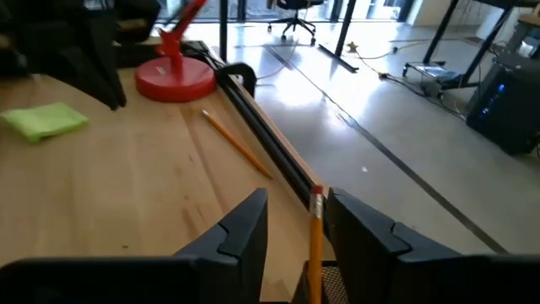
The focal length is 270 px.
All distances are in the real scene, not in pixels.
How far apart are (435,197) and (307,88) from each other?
138.5 cm

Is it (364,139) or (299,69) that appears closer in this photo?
(364,139)

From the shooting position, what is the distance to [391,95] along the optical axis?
2593mm

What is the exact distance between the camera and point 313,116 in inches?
84.40

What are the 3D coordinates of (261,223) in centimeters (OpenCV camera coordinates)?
(-0.4, 2.1, 8.0)

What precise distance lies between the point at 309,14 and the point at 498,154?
291.0 cm

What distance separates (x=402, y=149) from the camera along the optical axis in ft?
6.387

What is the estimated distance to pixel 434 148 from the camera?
6.581 ft

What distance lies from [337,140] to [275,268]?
1.721 m

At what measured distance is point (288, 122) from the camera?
6.686 feet

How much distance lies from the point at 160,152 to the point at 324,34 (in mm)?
3719

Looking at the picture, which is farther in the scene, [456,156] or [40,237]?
[456,156]

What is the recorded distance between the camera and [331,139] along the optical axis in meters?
1.930

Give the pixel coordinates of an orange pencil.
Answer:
(314,232)

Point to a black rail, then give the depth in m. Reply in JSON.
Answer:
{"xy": [268, 142], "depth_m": 0.414}

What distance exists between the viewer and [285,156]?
0.394 meters

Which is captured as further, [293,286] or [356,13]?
[356,13]

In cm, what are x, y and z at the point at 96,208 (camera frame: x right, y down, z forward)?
(-20.1, 6.2, 30.6)

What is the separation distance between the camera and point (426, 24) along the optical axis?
4630mm
